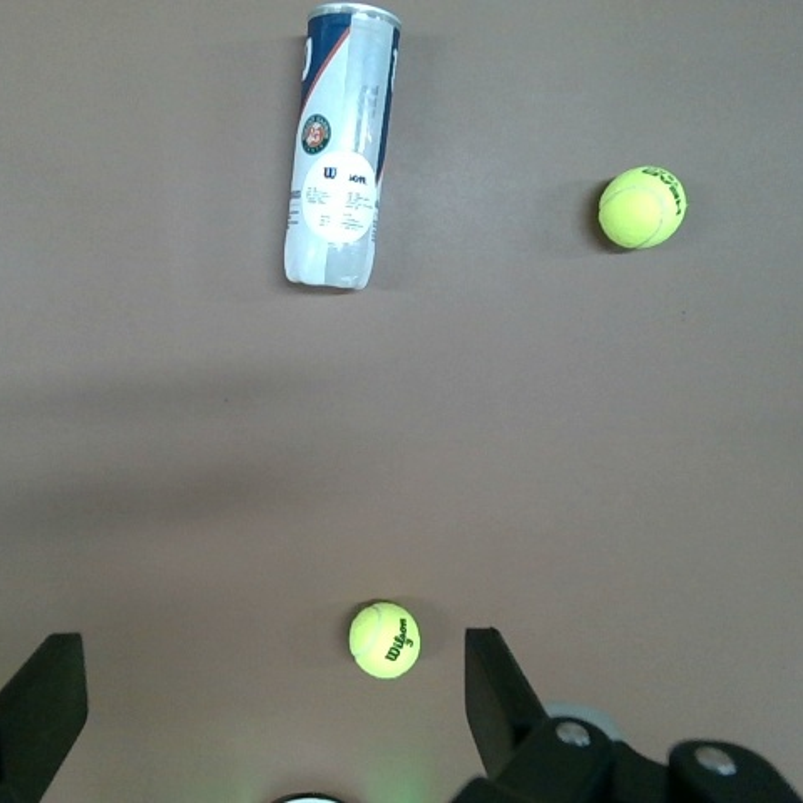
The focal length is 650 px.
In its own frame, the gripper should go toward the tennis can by 3.4 centimeters to the right and 21.6 centimeters up.
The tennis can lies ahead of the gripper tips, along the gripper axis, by 36.2 centimeters.
